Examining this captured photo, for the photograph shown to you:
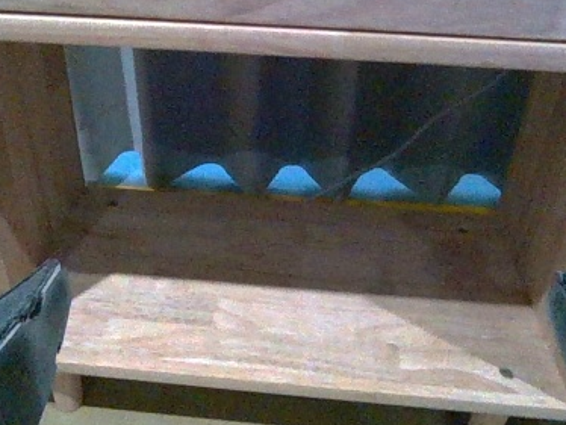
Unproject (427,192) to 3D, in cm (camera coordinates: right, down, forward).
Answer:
(20.0, -2.9, 85.0)

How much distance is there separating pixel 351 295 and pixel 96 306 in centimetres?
27.5

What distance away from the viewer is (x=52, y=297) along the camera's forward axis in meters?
0.09

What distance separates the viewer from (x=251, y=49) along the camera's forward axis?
0.37 m

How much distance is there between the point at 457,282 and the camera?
2.290 feet

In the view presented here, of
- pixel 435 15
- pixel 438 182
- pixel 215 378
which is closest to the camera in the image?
pixel 435 15

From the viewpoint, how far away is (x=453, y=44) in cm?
35.9

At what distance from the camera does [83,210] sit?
2.546 ft

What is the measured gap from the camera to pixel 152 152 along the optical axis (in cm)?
83.7

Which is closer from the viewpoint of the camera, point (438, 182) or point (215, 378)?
point (215, 378)

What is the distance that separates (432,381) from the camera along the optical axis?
1.948 ft

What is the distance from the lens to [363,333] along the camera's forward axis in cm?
63.4

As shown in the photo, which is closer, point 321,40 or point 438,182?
point 321,40

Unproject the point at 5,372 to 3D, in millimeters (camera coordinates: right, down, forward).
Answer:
(-37, 21, 81)

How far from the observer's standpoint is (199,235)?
0.75 m

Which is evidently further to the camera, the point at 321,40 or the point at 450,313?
the point at 450,313

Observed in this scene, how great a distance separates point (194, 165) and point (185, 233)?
0.451 feet

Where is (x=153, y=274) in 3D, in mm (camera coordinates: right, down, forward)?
(-147, 69, 685)

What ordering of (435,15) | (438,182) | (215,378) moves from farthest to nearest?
(438,182) → (215,378) → (435,15)

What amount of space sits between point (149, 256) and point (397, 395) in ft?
1.03

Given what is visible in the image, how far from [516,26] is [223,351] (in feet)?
1.33

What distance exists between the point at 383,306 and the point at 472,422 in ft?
0.48

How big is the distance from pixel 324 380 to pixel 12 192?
352 millimetres
